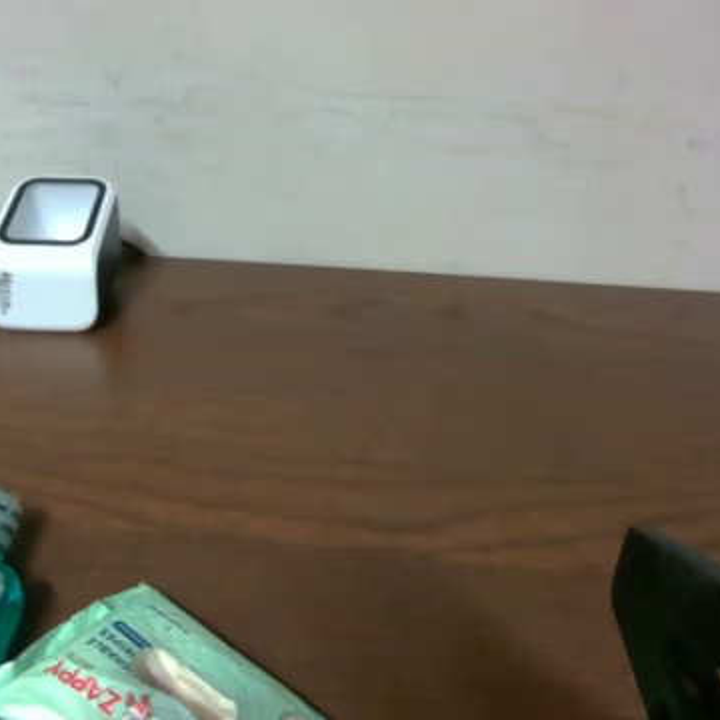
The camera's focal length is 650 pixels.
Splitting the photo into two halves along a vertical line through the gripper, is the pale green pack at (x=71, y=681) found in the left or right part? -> Left.
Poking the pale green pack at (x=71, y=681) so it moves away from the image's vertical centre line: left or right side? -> Right.
